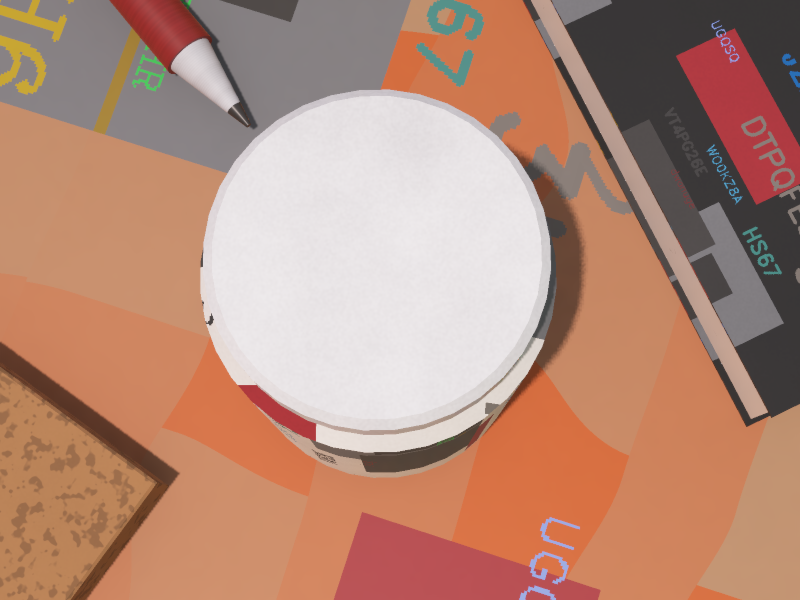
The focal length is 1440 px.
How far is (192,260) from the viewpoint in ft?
1.350

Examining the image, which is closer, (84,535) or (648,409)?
(84,535)

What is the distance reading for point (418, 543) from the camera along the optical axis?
39.7 cm

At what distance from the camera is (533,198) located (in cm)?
28.7

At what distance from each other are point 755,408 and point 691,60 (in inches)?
3.80

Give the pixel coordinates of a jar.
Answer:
(378, 279)

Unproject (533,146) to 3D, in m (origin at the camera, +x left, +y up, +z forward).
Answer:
(-0.039, 0.044, 0.417)

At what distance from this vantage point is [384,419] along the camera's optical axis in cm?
27.9

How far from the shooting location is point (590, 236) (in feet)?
1.354

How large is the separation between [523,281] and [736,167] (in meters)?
0.126

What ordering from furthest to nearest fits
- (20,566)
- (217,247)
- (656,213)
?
(656,213), (20,566), (217,247)

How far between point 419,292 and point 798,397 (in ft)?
0.456

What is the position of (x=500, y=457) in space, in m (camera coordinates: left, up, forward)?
(-0.028, -0.044, 0.402)

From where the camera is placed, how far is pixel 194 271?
0.411m

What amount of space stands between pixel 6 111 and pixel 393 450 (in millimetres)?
187

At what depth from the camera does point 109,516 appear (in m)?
0.378

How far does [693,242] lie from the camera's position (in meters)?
0.383

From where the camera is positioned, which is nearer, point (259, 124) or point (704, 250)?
point (704, 250)
